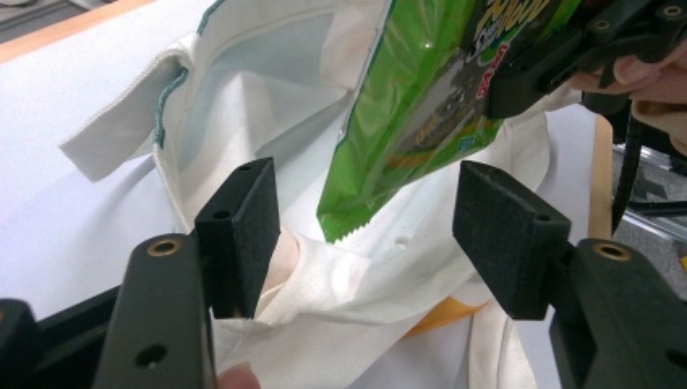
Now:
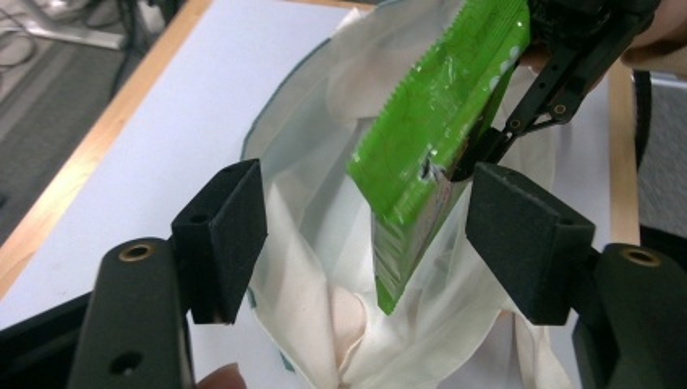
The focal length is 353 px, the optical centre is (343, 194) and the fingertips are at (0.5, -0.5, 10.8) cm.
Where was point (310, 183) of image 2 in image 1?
[279, 117]
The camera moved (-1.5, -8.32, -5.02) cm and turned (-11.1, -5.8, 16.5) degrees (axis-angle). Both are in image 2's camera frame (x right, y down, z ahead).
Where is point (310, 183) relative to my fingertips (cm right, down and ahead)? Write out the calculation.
Same point in image 1: (279, 117)
Lens distortion: small
Corrected for the turn = (279, 117) rotated by (11.1, 5.8, -16.5) degrees = (282, 62)
Shift in y = 62 - 183 = -121 px
Pixels from centre = 62 - 194 = -132 px
Depth = (focal length × move down - pixels from centre × move ahead) / shift = (353 × (-8.32) - (-132) × (-5.02)) / (-121) = (-2936.96 - 662.64) / (-121) = -3599.6 / (-121) = 29.7 cm
Right of the camera = (x - centre x) × depth / focal length = (310 - 343) × 29.7 / 353 = -2.8 cm
Down from the camera = (y - centre y) × depth / focal length = (183 - 194) × 29.7 / 353 = -0.9 cm
From the fingertips = (right, down, depth) - fingertips = (-2.8, -0.9, 29.7) - (0.5, -0.5, 10.8) = (-3.3, -0.4, 18.9) cm
Is that point where the fingertips would close? no
